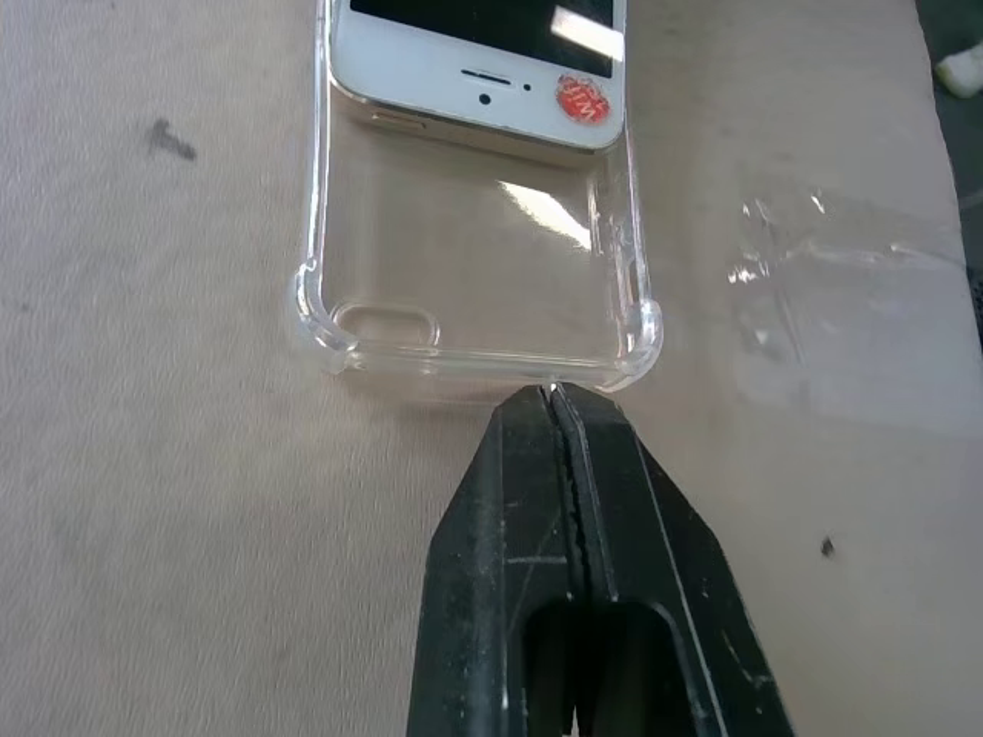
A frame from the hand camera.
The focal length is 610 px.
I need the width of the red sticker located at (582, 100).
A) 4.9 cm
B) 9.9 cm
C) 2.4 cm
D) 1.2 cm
D) 1.2 cm

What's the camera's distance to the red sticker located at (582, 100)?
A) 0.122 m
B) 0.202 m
A) 0.122 m

